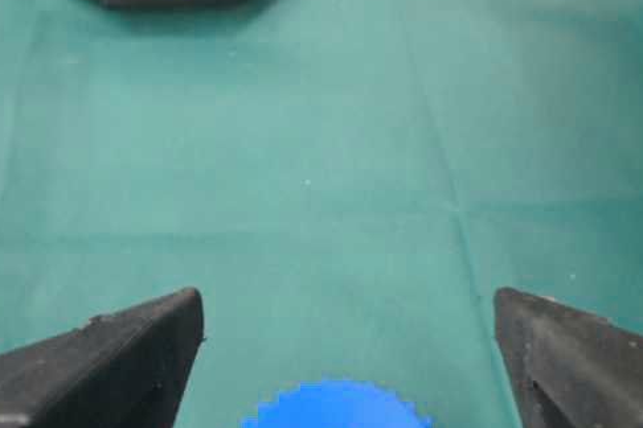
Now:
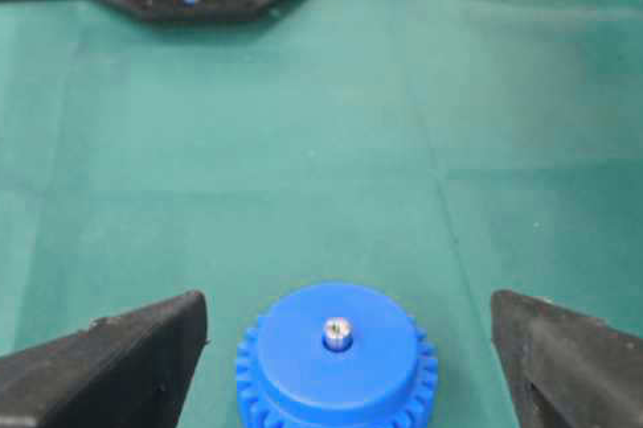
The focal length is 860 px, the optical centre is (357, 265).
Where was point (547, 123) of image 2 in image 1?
[583, 140]
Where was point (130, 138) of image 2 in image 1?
[93, 160]
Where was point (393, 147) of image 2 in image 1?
[404, 171]
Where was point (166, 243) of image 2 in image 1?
[134, 301]
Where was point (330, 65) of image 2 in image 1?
[329, 64]
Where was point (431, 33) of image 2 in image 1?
[448, 22]
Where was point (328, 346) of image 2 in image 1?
out of view
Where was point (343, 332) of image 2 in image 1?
out of view
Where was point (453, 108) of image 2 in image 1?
[473, 121]
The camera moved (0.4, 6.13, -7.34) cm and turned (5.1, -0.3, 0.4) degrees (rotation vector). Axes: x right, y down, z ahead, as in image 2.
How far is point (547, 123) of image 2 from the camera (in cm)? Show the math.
In image 1: (583, 140)
Lens distortion: small
Corrected for the turn = (583, 140) rotated by (-5.1, 0.3, -0.4) degrees = (585, 216)
Disparity in y = 216 - 123 = 93 px
Pixels from centre = 216 - 265 = -49 px
Depth = (focal length · move down - pixels from centre · move ahead) / disparity = (860 · 6.13 - (-49) · (-7.34)) / 93 = (5271.8 - 359.66) / 93 = 4912.14 / 93 = 52.8 cm
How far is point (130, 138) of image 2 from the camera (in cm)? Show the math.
In image 1: (93, 160)
Lens distortion: small
Corrected for the turn = (93, 160) rotated by (-5.1, 0.3, -0.4) degrees = (99, 239)
Disparity in y = 239 - 138 = 101 px
Pixels from centre = 239 - 265 = -26 px
Depth = (focal length · move down - pixels from centre · move ahead) / disparity = (860 · 6.13 - (-26) · (-7.34)) / 101 = (5271.8 - 190.84) / 101 = 5080.96 / 101 = 50.3 cm
